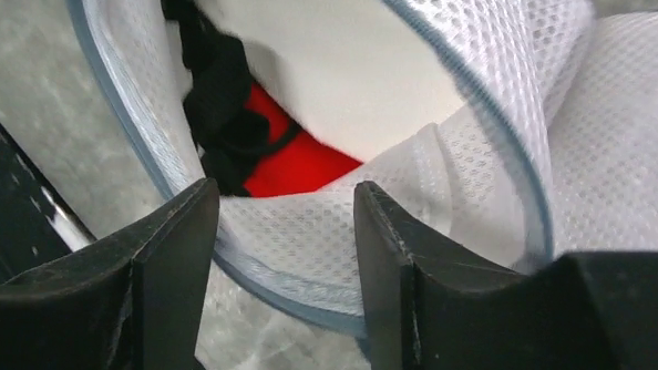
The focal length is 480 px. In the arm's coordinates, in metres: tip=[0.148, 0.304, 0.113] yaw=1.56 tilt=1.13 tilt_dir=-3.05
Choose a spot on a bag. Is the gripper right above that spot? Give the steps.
Bag: at (528, 80)
Where the gripper would land: (299, 197)
Error right in the picture ≈ 0.071 m
Error up in the picture ≈ 0.027 m
Picture right, in the arm's axes = (cos(yaw), sin(yaw)) = (cos(1.56), sin(1.56)) = (0.011, 1.000)
Picture up, in the arm's axes = (-sin(yaw), cos(yaw)) = (-1.000, 0.011)
Move = error right × picture right + error up × picture up = 0.071 × (0.011, 1.000) + 0.027 × (-1.000, 0.011) = (-0.026, 0.071) m
Goal = tip + move = (0.148, 0.304) + (-0.026, 0.071) = (0.122, 0.375) m
Distance to move = √((-0.026)² + 0.071²) = 0.076 m
Lined up (within 0.02 m)? 0.076 ≥ 0.02, so no
